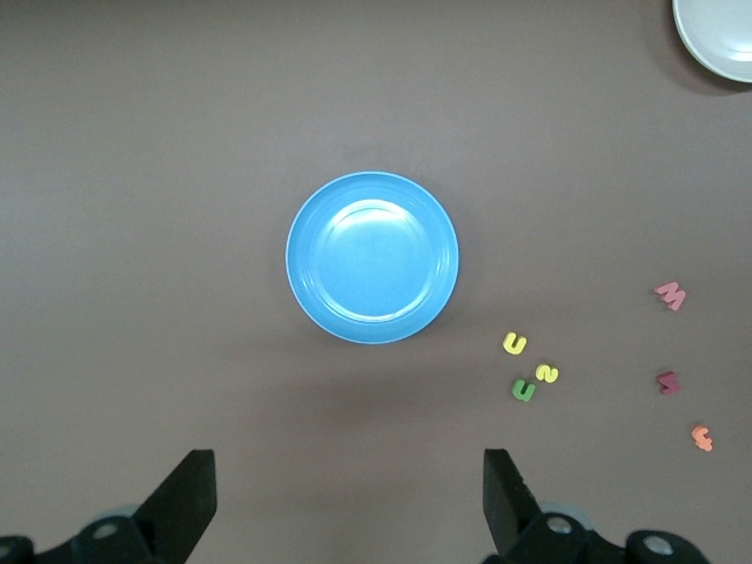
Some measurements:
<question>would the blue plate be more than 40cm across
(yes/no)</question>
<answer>No.</answer>
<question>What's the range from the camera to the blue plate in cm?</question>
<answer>Approximately 53.8cm.</answer>
